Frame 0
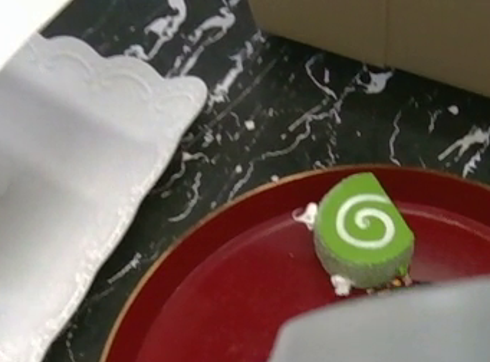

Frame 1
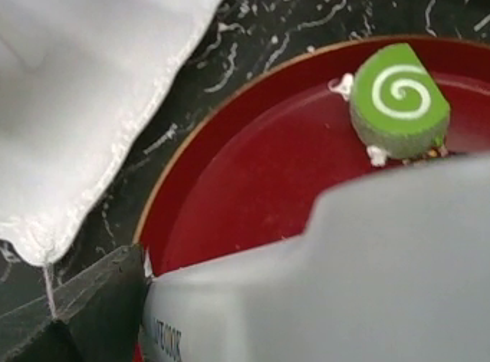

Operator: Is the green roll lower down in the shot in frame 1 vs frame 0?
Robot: no
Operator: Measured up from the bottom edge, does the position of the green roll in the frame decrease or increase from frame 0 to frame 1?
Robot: increase
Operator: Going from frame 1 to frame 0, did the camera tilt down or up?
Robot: up
